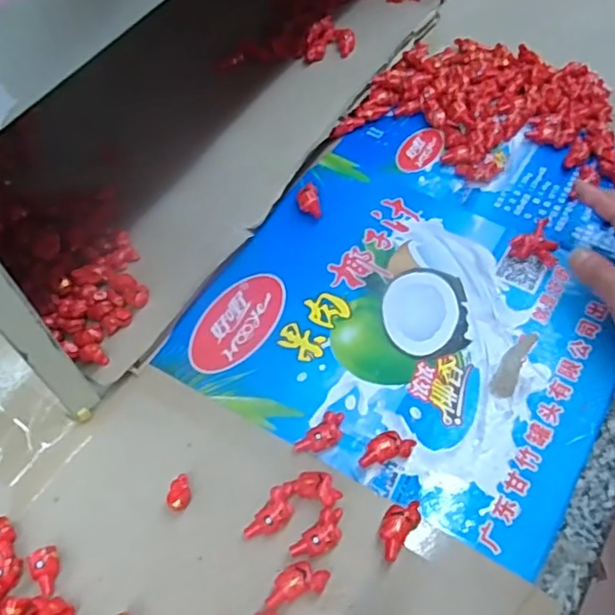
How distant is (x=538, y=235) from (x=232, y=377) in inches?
10.38

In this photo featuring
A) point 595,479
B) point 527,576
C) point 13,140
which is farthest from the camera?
point 13,140

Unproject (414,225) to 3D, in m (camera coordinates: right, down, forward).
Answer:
(0.089, -0.069, 0.508)

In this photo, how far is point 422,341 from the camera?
17.70 inches

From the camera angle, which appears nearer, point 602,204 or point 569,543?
point 569,543

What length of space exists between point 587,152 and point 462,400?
0.864ft

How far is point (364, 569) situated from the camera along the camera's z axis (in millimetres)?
361

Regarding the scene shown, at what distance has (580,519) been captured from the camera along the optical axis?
38.3cm

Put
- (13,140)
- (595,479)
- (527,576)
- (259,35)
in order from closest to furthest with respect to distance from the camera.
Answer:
(527,576) → (595,479) → (13,140) → (259,35)

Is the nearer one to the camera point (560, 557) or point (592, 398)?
point (560, 557)

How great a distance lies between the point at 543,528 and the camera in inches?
14.87

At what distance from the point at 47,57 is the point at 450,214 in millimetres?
337

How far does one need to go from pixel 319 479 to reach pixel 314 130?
31.1 centimetres

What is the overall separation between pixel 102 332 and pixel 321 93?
0.301m

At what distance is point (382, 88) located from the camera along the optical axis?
584mm

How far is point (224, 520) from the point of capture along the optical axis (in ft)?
1.252

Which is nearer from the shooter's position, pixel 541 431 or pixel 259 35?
pixel 541 431

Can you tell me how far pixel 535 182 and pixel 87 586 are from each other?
0.460 m

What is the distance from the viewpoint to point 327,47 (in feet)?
1.997

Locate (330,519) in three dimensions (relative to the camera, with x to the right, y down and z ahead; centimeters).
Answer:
(1.4, 12.8, 37.0)

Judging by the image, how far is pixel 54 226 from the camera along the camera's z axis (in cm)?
47.9

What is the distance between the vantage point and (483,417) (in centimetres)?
41.4

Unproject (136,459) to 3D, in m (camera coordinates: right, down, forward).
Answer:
(-0.114, 0.101, 0.407)
